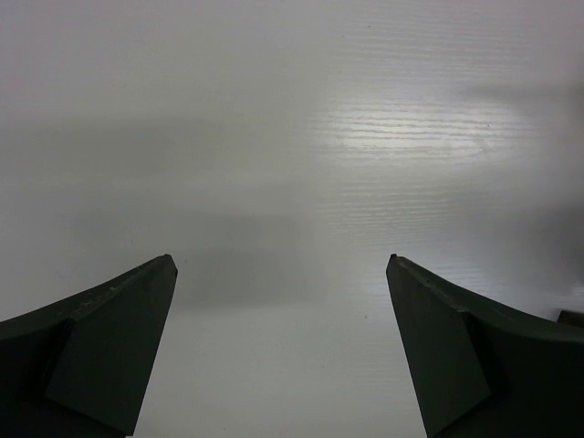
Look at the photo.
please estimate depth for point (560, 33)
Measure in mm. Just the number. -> 240
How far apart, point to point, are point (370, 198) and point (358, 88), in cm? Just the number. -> 7.6
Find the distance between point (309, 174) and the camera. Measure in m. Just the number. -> 0.252
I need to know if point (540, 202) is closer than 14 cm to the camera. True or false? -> False
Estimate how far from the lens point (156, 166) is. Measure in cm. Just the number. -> 24.5
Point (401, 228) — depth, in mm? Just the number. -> 263
